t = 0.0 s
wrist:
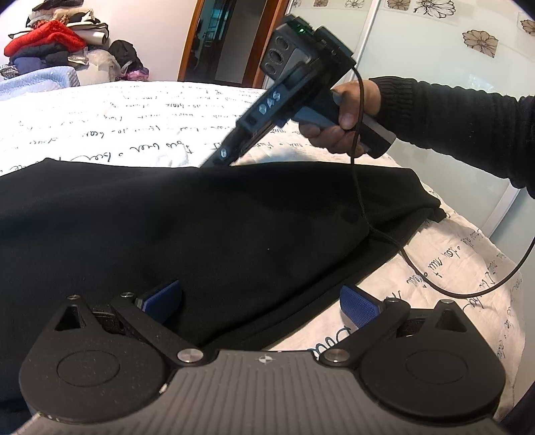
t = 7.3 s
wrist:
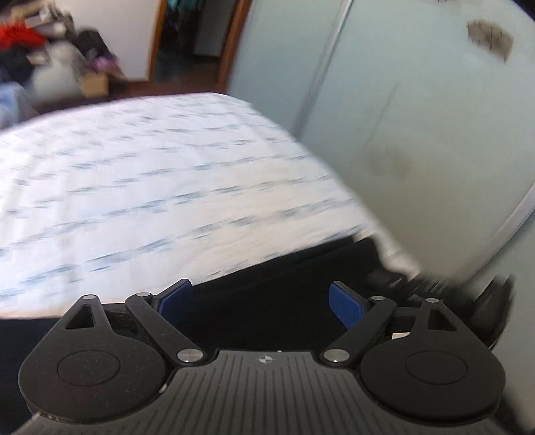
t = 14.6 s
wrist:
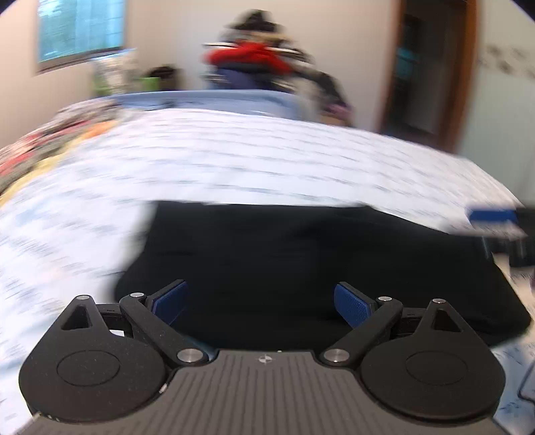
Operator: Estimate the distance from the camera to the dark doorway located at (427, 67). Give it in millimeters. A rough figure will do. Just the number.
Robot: 2669
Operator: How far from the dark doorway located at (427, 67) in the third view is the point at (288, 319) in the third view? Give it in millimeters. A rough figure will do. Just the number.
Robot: 4332
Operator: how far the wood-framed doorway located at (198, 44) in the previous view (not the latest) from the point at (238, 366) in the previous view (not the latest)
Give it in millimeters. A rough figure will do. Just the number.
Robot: 4352
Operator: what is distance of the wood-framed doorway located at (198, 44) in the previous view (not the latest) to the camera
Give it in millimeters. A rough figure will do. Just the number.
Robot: 3111
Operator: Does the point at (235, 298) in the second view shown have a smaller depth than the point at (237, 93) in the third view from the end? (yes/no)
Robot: yes
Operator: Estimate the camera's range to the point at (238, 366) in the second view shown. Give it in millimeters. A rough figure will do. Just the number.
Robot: 58
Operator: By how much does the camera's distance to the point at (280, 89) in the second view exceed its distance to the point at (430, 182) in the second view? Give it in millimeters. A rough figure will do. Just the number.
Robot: 451
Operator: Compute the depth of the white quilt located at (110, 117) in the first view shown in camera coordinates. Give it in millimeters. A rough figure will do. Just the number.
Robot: 302
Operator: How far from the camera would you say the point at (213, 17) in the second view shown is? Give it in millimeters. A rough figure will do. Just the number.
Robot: 2679
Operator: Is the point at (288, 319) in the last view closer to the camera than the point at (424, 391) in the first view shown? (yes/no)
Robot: no
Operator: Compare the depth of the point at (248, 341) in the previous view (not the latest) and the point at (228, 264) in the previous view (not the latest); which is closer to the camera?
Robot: point at (248, 341) in the previous view (not the latest)
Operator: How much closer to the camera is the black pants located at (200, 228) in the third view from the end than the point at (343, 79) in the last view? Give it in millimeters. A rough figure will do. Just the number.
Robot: 2007
